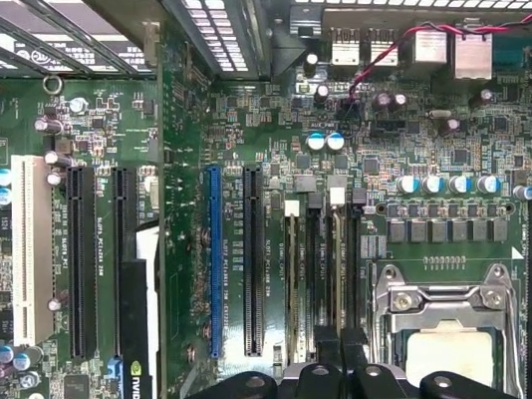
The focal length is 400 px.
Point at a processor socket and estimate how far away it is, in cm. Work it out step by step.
Position in the image: (449, 347)
Opposite edges: (373, 331), (518, 331)
Size in pixels = 518 − 373 = 145 px
Physical size ≈ 7.3 cm
Distance = focal length × physical size ÷ size in pixels = 400 × 7.3 ÷ 145 = 20.1 cm
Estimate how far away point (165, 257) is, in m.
0.124
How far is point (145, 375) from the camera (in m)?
0.124
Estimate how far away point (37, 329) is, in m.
0.177
